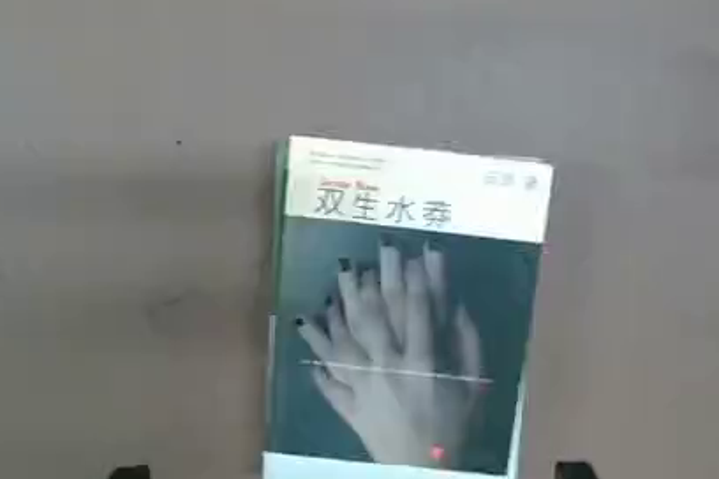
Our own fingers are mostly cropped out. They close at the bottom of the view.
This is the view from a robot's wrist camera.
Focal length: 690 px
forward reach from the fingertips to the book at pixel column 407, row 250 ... 28 centimeters
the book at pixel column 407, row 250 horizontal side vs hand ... right
